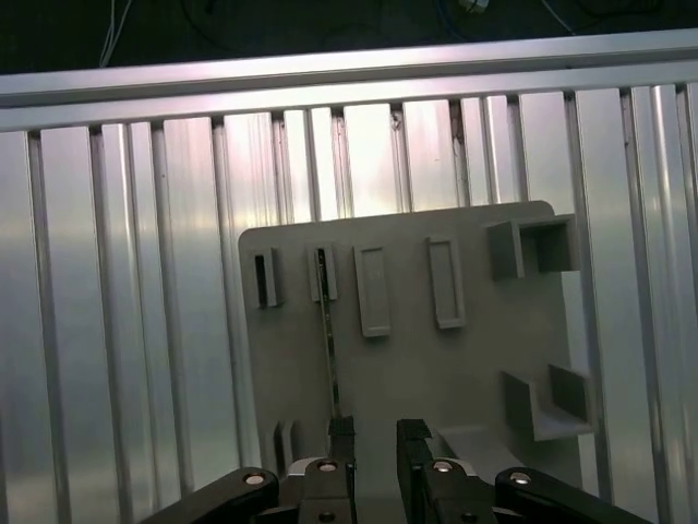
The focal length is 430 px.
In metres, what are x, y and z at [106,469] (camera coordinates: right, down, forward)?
(-0.156, 0.131, 0.277)

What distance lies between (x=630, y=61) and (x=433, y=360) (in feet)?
0.811

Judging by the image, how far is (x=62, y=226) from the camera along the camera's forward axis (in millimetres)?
279

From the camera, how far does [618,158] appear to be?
29.3 centimetres

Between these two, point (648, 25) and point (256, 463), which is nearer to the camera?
point (256, 463)

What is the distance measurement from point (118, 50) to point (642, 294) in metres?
1.291

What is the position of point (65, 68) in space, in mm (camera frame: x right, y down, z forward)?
(-733, -522, 1114)

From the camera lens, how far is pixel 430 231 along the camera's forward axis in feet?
0.916

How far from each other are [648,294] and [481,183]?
13.8 cm

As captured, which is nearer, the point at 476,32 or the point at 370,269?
the point at 370,269

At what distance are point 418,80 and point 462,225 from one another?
10.2cm

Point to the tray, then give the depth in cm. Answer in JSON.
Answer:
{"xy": [458, 371], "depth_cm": 27.8}

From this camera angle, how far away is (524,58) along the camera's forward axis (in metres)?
0.290

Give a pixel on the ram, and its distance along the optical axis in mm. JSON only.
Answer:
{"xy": [328, 338], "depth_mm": 274}

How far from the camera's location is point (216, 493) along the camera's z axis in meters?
0.099

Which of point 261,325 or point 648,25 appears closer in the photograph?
point 261,325

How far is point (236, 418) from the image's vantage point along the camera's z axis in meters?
0.281

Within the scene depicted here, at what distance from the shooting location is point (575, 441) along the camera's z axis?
0.280 metres

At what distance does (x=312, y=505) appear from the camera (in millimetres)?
96
